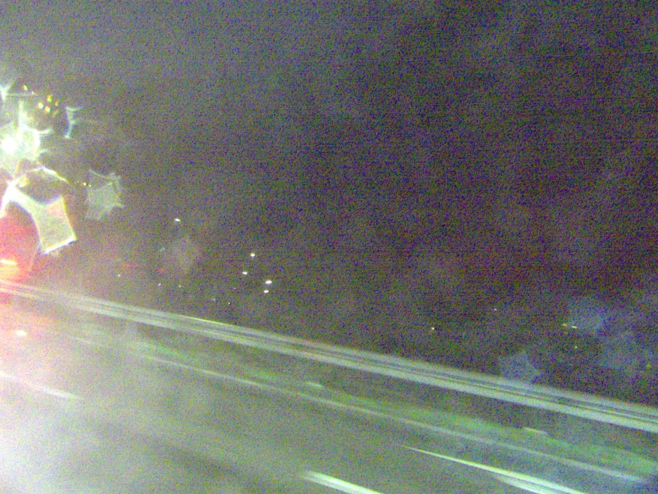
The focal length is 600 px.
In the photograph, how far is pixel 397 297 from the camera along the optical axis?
1339 cm

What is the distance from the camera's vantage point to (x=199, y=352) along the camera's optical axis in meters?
10.8

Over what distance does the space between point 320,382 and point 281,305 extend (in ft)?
14.0

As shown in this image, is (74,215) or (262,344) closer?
(262,344)

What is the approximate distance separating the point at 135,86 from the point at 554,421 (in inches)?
322

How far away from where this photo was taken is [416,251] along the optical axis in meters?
14.4

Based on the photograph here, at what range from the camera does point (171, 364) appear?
403 inches

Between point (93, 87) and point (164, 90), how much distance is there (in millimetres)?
1089

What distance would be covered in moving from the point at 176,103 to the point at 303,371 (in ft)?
25.1

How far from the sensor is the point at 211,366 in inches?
396

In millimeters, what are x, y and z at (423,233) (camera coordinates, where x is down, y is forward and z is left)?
(-376, 17292, -2652)

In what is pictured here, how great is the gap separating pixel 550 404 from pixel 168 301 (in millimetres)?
14903

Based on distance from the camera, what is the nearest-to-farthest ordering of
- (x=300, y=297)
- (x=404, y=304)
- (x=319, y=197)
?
(x=404, y=304) < (x=300, y=297) < (x=319, y=197)

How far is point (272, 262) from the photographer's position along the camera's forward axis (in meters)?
15.3

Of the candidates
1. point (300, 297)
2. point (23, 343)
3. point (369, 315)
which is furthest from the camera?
point (300, 297)

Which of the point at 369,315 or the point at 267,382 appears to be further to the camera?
the point at 369,315

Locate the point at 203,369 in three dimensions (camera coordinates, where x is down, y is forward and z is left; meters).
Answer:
(2.00, 9.94, 2.14)

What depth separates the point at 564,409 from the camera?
7.92 m

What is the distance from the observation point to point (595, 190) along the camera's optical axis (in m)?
18.7

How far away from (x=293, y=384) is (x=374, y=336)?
5469mm

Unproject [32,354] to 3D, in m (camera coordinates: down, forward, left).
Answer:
(1.57, 8.73, 4.55)

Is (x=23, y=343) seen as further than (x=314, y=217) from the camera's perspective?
No

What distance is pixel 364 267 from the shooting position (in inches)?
615
